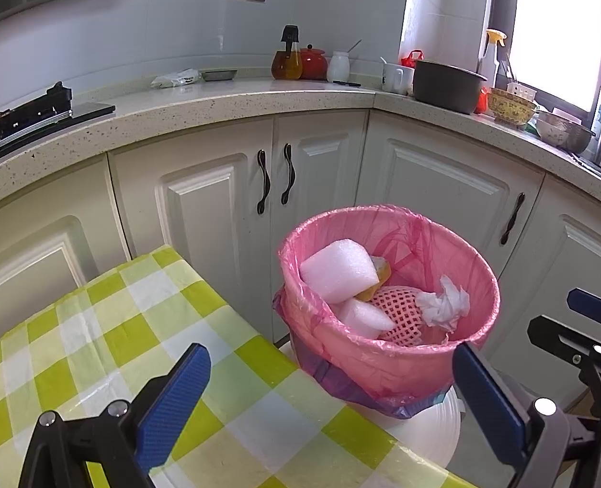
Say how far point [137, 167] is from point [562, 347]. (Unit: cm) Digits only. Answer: 47.4
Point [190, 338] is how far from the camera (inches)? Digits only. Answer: 11.1
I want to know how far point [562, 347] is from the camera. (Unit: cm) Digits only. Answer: 10.3
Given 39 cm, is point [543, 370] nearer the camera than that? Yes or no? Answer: No
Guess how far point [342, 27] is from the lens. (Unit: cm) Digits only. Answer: 82.7
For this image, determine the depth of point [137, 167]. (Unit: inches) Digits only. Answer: 14.1
